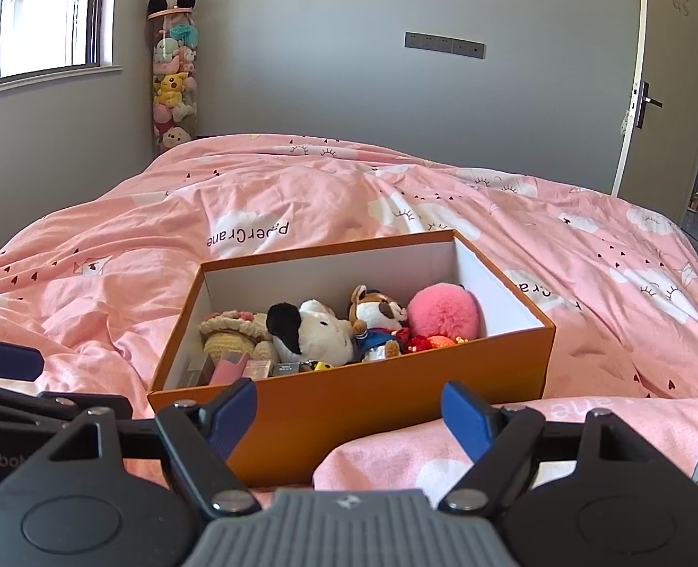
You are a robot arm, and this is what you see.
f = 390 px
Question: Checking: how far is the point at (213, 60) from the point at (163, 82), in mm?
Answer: 321 millimetres

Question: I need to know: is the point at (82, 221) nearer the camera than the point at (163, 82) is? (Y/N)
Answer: Y

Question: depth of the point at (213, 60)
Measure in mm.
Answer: 1967 millimetres

